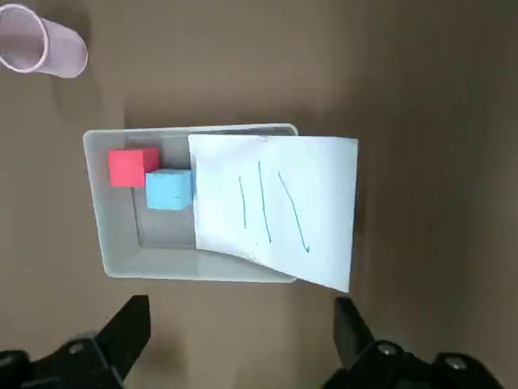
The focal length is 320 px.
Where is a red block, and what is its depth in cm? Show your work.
Position in the image: (128, 164)
Endpoints: (109, 168), (159, 166)
Size in the image = sqrt((159 - 109)^2 + (168 - 166)^2) = 50 px
Physical size ≈ 8.0 cm
Distance from the camera = focal length * physical size / size in the image = 320 * 8.0 / 50 = 51.2 cm
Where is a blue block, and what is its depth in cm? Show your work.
Position in the image: (167, 185)
Endpoints: (146, 189), (191, 189)
Size in the image = 191 - 146 = 45 px
Physical size ≈ 7.4 cm
Distance from the camera = focal length * physical size / size in the image = 320 * 7.4 / 45 = 52.6 cm
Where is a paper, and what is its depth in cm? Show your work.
Position in the image: (273, 202)
Endpoints: (268, 266), (273, 136)
Size in the image = sqrt((273 - 268)^2 + (266 - 136)^2) = 130 px
Physical size ≈ 20.8 cm
Distance from the camera = focal length * physical size / size in the image = 320 * 20.8 / 130 = 51.2 cm
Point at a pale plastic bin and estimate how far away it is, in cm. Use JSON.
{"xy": [146, 243], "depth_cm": 61.2}
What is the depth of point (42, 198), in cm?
61.5
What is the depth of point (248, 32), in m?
0.50
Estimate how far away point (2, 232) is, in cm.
64.5
